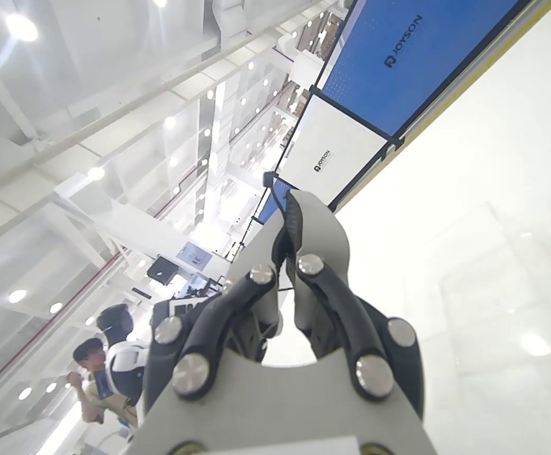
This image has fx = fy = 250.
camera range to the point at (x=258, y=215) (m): 3.53
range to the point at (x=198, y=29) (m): 5.60
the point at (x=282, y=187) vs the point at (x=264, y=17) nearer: point at (x=282, y=187)
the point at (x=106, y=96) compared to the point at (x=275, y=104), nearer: point at (x=106, y=96)
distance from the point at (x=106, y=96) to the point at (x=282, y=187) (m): 4.71
